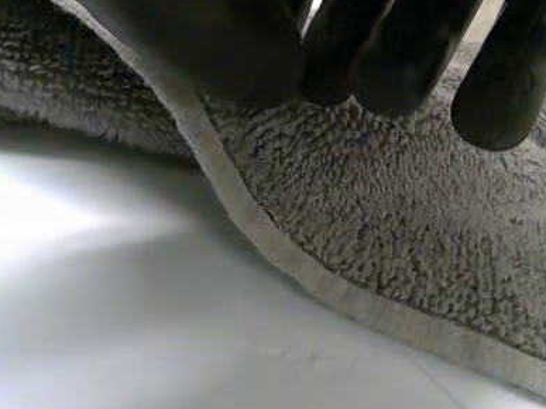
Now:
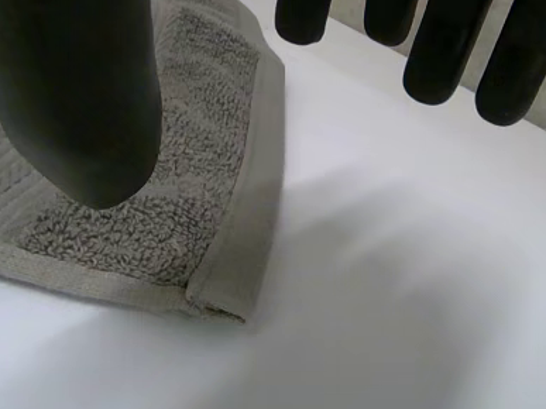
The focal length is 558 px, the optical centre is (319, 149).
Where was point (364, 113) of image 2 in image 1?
out of view
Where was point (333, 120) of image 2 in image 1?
out of view
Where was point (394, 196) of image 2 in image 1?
out of view
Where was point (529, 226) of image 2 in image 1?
out of view
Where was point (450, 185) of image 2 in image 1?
out of view
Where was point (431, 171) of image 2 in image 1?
out of view
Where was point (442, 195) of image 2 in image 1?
out of view
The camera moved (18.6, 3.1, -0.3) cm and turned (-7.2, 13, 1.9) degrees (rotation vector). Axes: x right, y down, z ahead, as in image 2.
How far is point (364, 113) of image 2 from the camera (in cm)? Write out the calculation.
Match in image 1: out of view, so can't triangulate
Depth: about 39.3 cm
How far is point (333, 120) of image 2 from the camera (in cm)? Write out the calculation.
Match in image 1: out of view, so can't triangulate
Depth: about 36.3 cm
